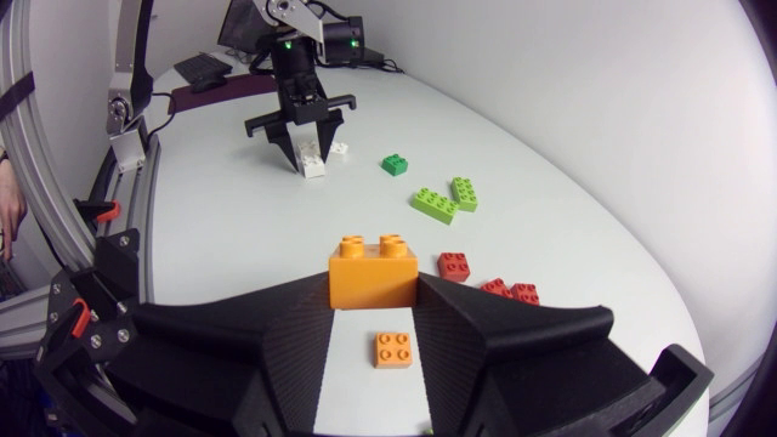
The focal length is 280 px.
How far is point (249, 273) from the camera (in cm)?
27.7
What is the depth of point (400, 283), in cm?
9.4
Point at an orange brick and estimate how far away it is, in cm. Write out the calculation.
Pixel: (373, 268)
Endpoints: (330, 273), (417, 270)
Size in the image = √((417 - 330)² + (273 - 270)²) = 87 px
Physical size ≈ 3.0 cm
Depth = focal length · physical size / size in the image = 280 · 3.0 / 87 = 9.7 cm
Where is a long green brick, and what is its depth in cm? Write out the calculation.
Pixel: (432, 204)
Endpoints: (415, 195), (453, 214)
Size in the image = √((453 - 415)² + (214 - 195)²) = 42 px
Physical size ≈ 6.1 cm
Depth = focal length · physical size / size in the image = 280 · 6.1 / 42 = 40.7 cm
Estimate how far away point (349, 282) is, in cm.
9.2
